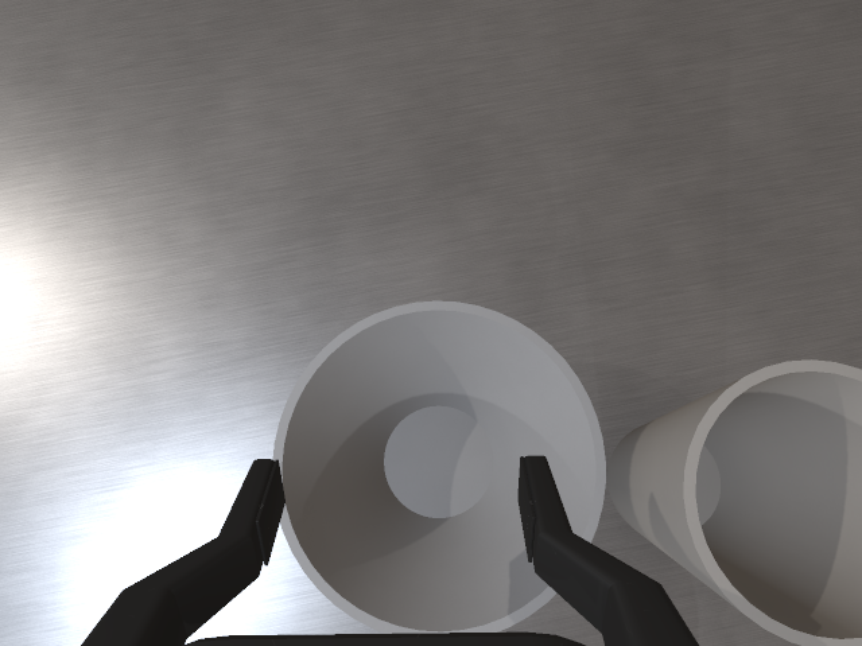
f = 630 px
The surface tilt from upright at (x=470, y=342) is 30 deg.
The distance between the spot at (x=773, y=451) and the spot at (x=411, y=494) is 5.4 inches.
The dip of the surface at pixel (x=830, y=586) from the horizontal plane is 85 deg.
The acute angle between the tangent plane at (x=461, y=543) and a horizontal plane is 59 deg.
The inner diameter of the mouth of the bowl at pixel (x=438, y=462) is 4.2 inches.
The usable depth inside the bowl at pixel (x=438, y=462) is 2.0 inches.
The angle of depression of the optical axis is 78 deg.
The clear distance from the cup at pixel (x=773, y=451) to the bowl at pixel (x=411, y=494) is 0.4 inches.
